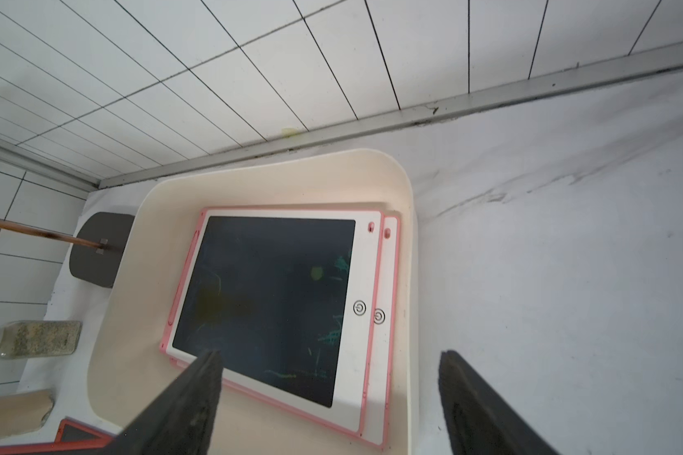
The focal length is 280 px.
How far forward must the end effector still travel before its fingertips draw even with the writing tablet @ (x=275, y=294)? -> About 17.5 centimetres
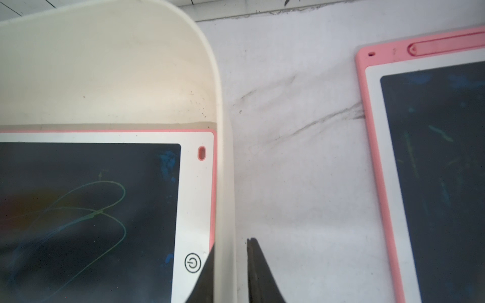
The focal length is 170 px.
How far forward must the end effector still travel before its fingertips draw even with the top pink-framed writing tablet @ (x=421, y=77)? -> About 6.4 centimetres
